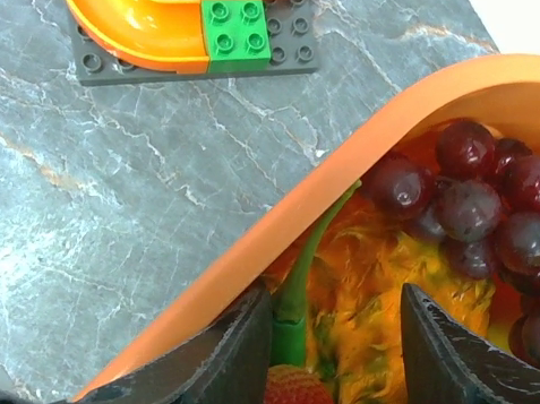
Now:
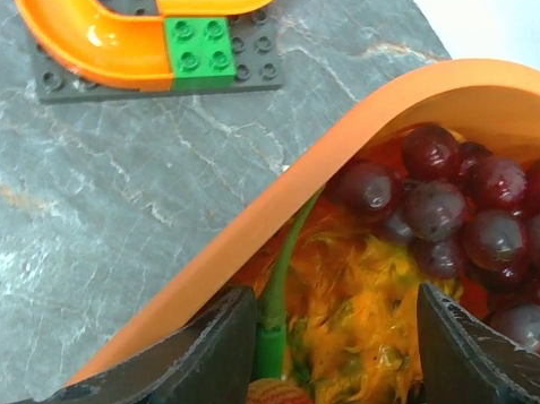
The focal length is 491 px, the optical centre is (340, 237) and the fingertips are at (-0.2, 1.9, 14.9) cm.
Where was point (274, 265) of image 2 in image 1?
[297, 259]
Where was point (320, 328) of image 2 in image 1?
[348, 324]
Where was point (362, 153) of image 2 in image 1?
[398, 147]
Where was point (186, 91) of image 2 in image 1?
[221, 73]
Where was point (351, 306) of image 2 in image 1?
[379, 302]
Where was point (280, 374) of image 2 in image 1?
[303, 364]
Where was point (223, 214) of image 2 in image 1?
[256, 198]
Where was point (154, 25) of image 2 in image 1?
[191, 7]
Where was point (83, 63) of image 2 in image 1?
[121, 46]
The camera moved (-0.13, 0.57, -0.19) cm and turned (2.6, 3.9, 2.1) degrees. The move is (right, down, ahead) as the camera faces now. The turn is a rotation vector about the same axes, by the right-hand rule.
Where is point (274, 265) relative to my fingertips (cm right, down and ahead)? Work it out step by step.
Same point in image 1: (297, 259)
Lens distortion: small
Without the rotation = (297, 259) rotated by (-2.6, -3.9, -2.1) degrees = (264, 284)
Shift in y = 284 - 265 = 19 px
Pixels from centre = 284 - 237 = 47 px
Depth = (focal length · move down - pixels from centre · move ahead) / shift = (491 · 0.57 - 47 · (-0.19)) / 19 = (279.87 - (-8.93)) / 19 = 288.8 / 19 = 15.2 cm
Right of the camera = (x - centre x) · depth / focal length = (274 - 340) · 15.2 / 491 = -2.0 cm
Down from the camera = (y - centre y) · depth / focal length = (265 - 237) · 15.2 / 491 = 0.9 cm
Offset = (right, down, depth) - fingertips = (-2.0, 0.9, 15.2) - (-0.2, 1.9, 14.9) = (-1.8, -1.0, 0.3) cm
Between the fingers? maybe
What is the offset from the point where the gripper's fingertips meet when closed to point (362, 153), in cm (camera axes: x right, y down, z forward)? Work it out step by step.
Same point in image 1: (398, 147)
Lens distortion: small
Without the rotation = (398, 147) rotated by (-2.6, -3.9, -2.1) degrees = (361, 169)
Shift in y = 169 - 153 = 16 px
Pixels from centre = 169 - 237 = -68 px
Depth = (focal length · move down - pixels from centre · move ahead) / shift = (491 · 0.57 - (-68) · (-0.19)) / 16 = (279.87 - 12.92) / 16 = 266.95 / 16 = 16.7 cm
Right of the camera = (x - centre x) · depth / focal length = (362 - 340) · 16.7 / 491 = 0.7 cm
Down from the camera = (y - centre y) · depth / focal length = (153 - 237) · 16.7 / 491 = -2.9 cm
Offset = (right, down, depth) - fingertips = (0.7, -2.9, 16.7) - (-0.2, 1.9, 14.9) = (0.9, -4.8, 1.8) cm
Between the fingers? no
